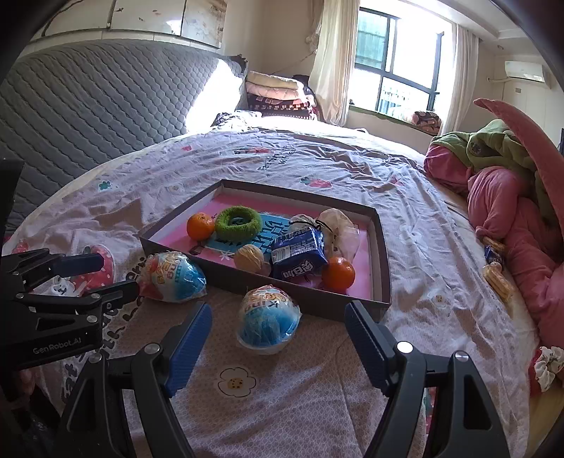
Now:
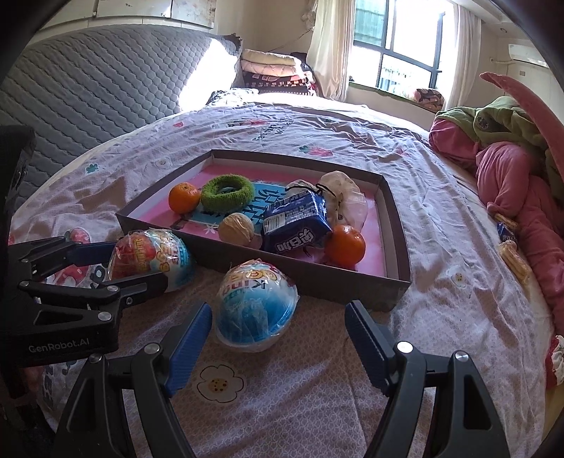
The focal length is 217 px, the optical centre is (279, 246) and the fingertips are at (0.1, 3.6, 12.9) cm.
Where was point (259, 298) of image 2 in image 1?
[274, 314]
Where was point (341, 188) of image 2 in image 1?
[337, 224]
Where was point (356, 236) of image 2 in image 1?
[347, 267]
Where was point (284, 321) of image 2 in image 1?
[291, 331]
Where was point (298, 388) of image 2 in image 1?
[300, 384]
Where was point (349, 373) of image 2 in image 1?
[340, 375]
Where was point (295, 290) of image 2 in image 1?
[298, 309]
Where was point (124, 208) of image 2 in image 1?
[144, 230]
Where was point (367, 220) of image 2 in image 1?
[358, 250]
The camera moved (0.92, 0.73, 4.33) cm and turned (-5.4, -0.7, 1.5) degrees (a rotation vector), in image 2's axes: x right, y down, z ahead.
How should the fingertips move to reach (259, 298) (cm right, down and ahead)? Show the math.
Same point in image 1: (274, 314)
Lens distortion: small
With the camera's turn undone = (274, 314) rotated by (5.4, 0.7, -1.5) degrees = (278, 292)
Parallax in x = 278 - 259 = 19 px
Pixels from centre = 278 - 279 = -1 px
Depth = (focal length × move right - pixels from centre × move ahead) / parallax = (217 × 0.92 - (-1) × 4.33) / 19 = (199.64 - (-4.33)) / 19 = 203.97 / 19 = 10.7 cm
Right of the camera = (x - centre x) × depth / focal length = (259 - 279) × 10.7 / 217 = -1.0 cm
Down from the camera = (y - centre y) × depth / focal length = (298 - 246) × 10.7 / 217 = 2.6 cm
From the fingertips = (right, down, depth) - fingertips = (-1.0, 2.6, 10.7) - (0.1, 3.6, 12.9) = (-1.1, -1.0, -2.2) cm
Between the fingers? maybe
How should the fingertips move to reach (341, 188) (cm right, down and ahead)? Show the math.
Same point in image 1: (337, 224)
Lens distortion: too large to triangulate
Estimated depth ≈ 22.4 cm
Right of the camera ≈ 6.7 cm
Down from the camera ≈ -6.3 cm
From the fingertips = (right, down, depth) - fingertips = (6.7, -6.3, 22.4) - (0.1, 3.6, 12.9) = (6.6, -9.9, 9.5) cm
Between the fingers? no
